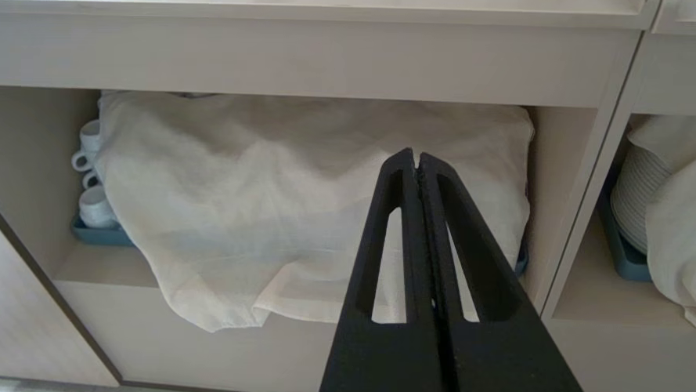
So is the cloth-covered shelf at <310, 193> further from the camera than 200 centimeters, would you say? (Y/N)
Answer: N
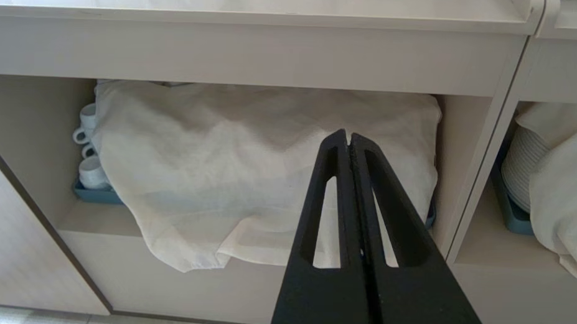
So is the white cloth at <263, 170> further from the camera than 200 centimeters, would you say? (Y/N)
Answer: N
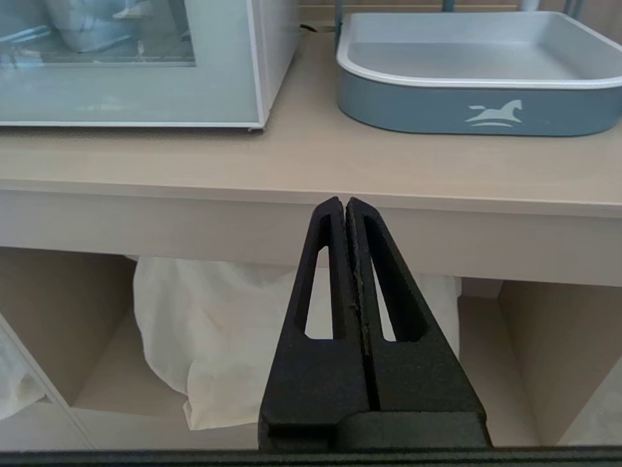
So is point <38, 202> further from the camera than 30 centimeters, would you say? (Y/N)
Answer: Y
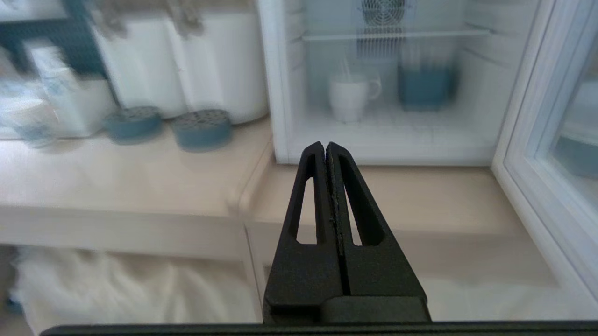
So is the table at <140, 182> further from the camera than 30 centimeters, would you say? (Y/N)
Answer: Y
